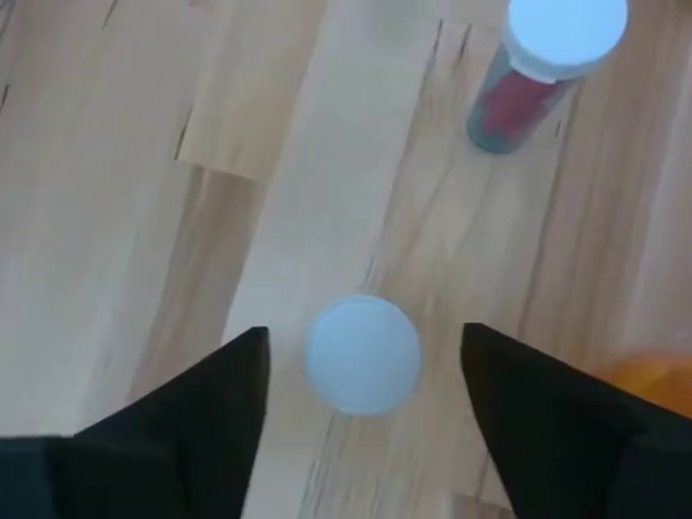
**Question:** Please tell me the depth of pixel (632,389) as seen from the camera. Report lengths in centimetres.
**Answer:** The depth is 15 centimetres.

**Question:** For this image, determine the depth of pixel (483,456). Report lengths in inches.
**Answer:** The camera is 6 inches from pixel (483,456).

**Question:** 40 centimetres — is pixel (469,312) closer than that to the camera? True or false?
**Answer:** True

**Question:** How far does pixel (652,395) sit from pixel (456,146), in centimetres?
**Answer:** About 10 centimetres, straight-line.

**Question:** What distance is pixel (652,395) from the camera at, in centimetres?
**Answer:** Roughly 14 centimetres.

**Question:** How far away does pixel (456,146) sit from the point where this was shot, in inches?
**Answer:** About 7 inches from the camera.

